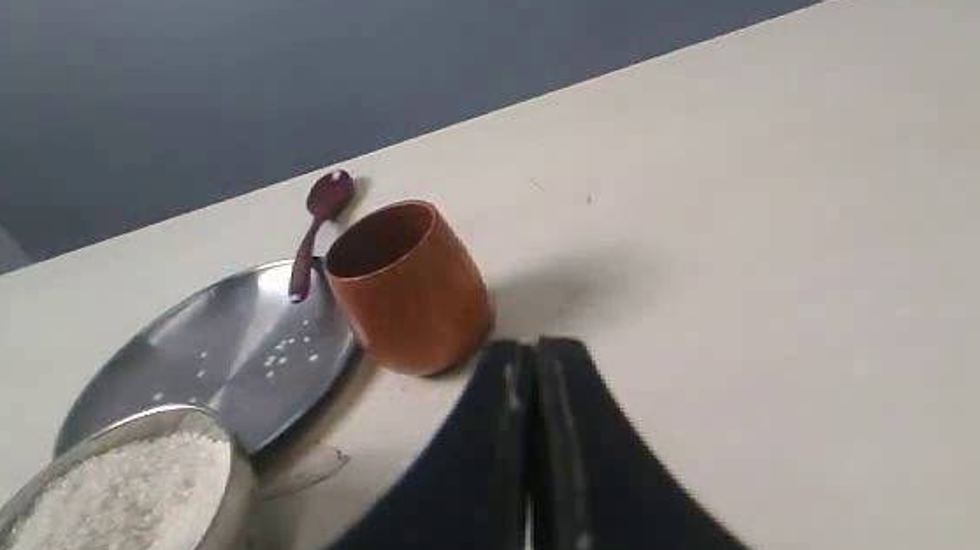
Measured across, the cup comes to 6.9 centimeters.
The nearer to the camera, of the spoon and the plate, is the plate.
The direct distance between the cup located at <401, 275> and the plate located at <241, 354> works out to 19.1 centimeters.
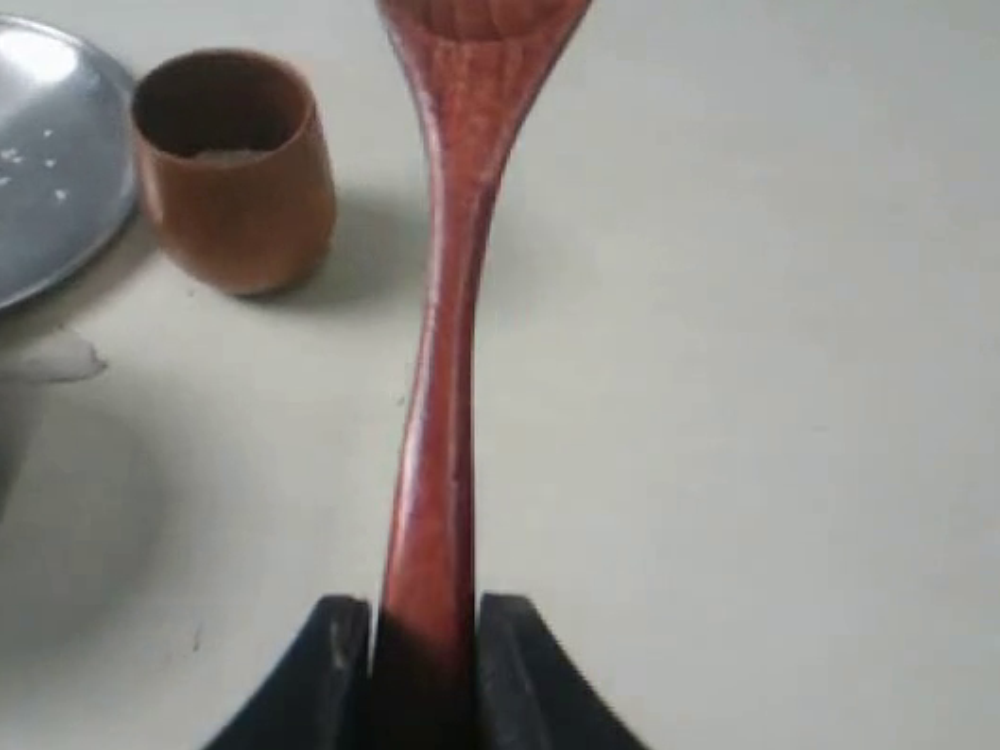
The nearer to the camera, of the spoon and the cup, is the spoon.
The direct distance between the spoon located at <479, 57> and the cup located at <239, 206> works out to 21.2 centimeters.
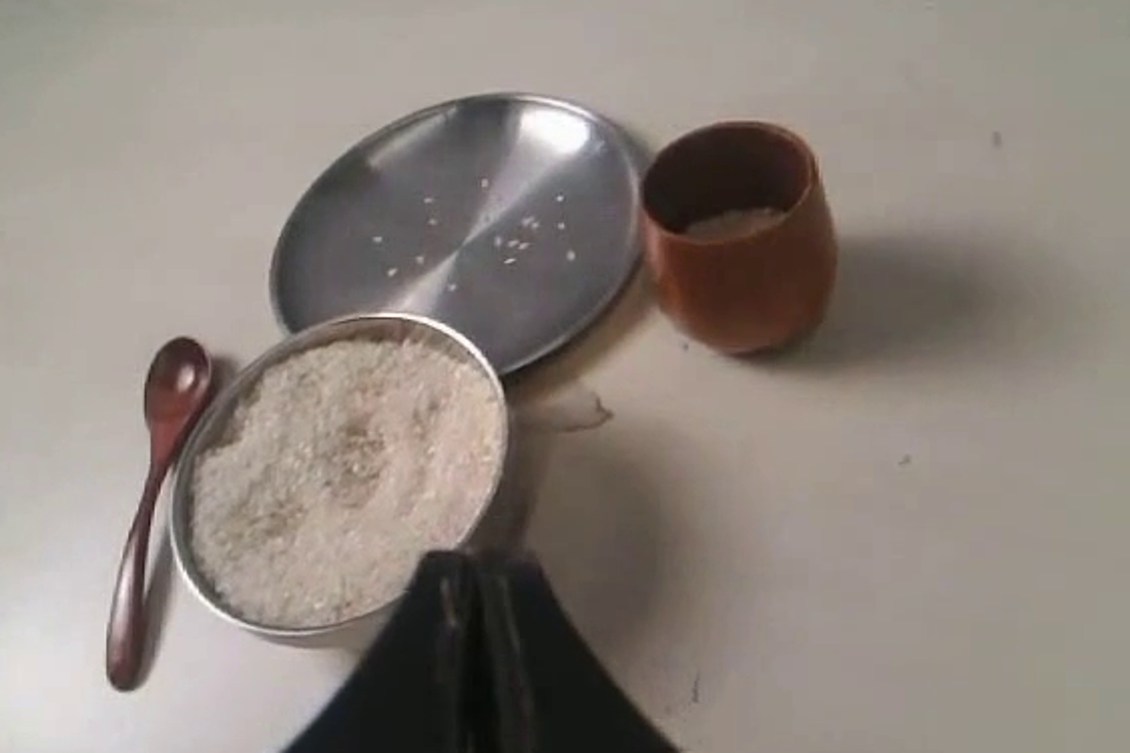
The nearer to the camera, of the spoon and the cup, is the cup.
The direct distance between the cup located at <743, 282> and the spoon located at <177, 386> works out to 28.5 centimeters.
